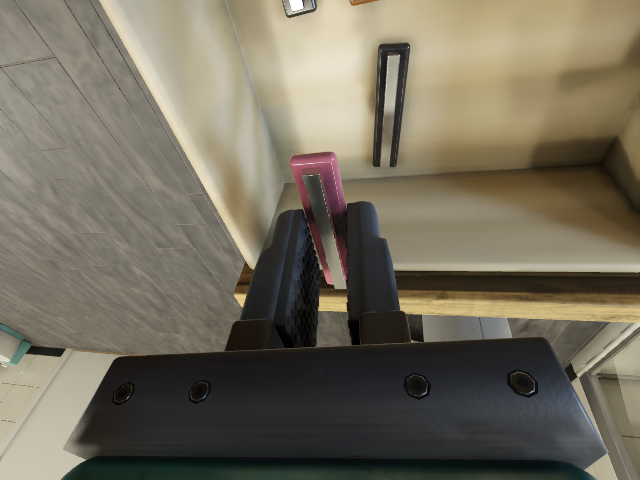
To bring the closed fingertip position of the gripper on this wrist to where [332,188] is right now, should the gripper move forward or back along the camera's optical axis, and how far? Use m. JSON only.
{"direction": "back", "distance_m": 0.024}

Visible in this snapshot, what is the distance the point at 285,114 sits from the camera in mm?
193

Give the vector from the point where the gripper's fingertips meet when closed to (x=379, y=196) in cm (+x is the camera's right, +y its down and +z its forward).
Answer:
(3.3, -2.9, 7.3)

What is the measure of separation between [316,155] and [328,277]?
0.065m

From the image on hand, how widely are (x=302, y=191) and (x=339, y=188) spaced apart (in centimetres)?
1.3

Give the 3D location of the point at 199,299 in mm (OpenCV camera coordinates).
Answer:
(-517, 255, 1350)

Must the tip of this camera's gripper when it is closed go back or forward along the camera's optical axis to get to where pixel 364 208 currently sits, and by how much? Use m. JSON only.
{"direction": "back", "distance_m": 0.020}

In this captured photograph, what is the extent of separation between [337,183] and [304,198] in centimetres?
1.4

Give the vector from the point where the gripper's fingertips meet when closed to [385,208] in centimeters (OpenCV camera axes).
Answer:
(3.6, -2.0, 6.4)

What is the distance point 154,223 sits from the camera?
1.000 meters

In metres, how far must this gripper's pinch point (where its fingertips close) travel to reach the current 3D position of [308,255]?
0.016

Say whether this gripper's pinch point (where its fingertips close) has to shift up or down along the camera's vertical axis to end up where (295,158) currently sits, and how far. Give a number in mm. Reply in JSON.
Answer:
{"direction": "up", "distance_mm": 27}

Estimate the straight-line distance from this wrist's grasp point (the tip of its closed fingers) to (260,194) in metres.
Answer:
0.078

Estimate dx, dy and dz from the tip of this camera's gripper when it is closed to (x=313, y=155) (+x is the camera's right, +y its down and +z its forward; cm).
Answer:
(-0.7, -2.8, -3.0)

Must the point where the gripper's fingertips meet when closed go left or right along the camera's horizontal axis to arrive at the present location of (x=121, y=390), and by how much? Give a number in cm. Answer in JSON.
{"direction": "left", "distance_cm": 4.8}

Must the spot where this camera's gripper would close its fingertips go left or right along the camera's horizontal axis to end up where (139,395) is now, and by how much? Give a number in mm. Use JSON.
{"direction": "left", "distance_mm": 43}

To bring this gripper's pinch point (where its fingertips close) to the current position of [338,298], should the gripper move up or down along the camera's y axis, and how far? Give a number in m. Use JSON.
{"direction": "down", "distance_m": 0.030}

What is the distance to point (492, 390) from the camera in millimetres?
55

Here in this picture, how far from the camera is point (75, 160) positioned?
84.5 cm

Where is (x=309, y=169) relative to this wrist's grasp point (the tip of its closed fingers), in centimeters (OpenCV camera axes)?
(-0.9, -2.3, -3.0)
